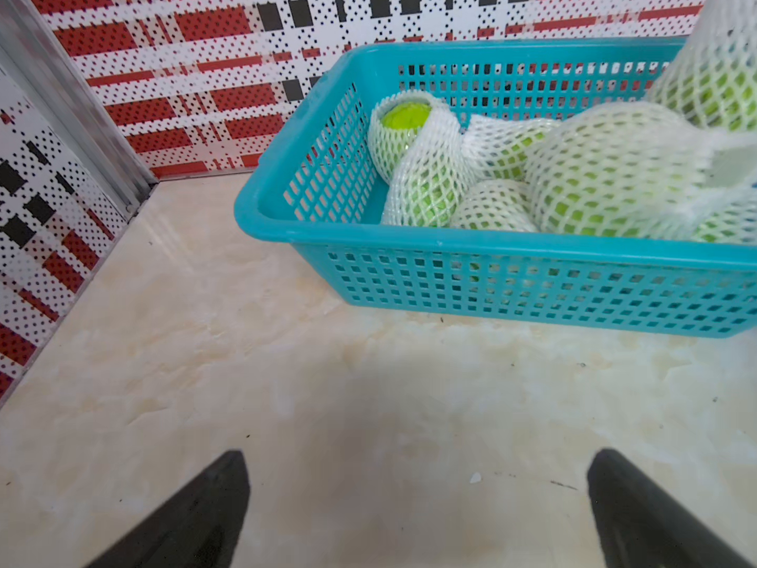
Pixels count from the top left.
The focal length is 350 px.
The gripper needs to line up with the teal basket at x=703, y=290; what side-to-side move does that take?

Estimate: 152 millimeters right.

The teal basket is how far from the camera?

I'd estimate 188 millimeters.

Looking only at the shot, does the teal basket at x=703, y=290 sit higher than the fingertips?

Yes.

